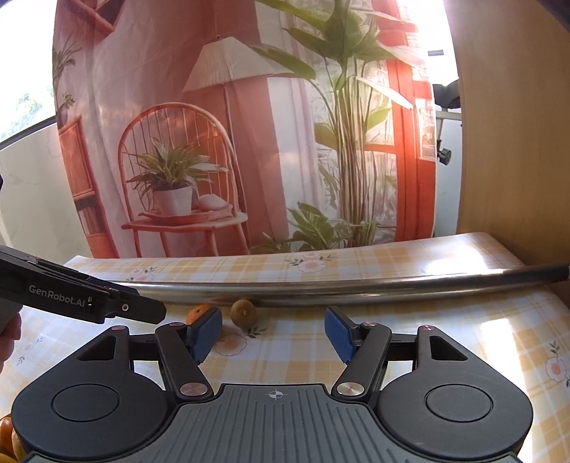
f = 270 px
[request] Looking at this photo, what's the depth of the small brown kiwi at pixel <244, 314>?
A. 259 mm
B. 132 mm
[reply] A.
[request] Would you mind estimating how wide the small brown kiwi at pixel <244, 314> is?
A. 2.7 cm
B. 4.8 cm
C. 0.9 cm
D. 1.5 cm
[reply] A.
